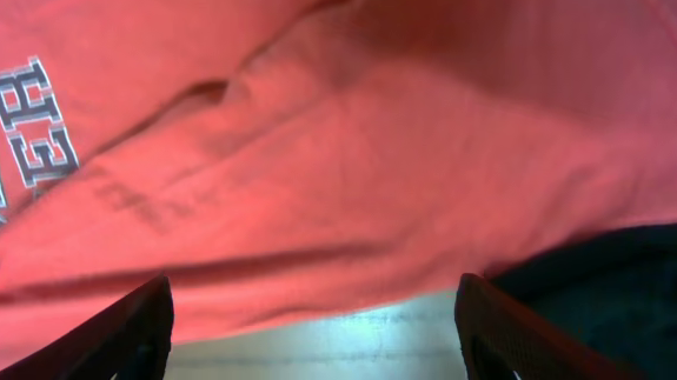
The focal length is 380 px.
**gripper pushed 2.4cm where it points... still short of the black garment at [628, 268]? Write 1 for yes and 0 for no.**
1

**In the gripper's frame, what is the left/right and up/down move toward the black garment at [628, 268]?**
Right 13.2cm, down 3.4cm

